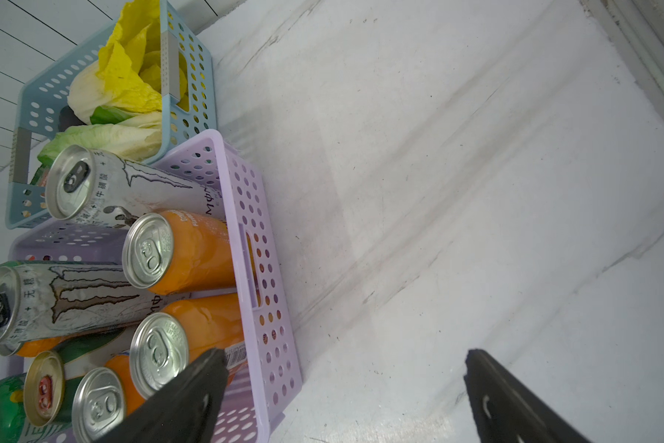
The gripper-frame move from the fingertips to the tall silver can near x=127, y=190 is 6.8 inches left, 0.8 inches up and 4.7 inches forward.
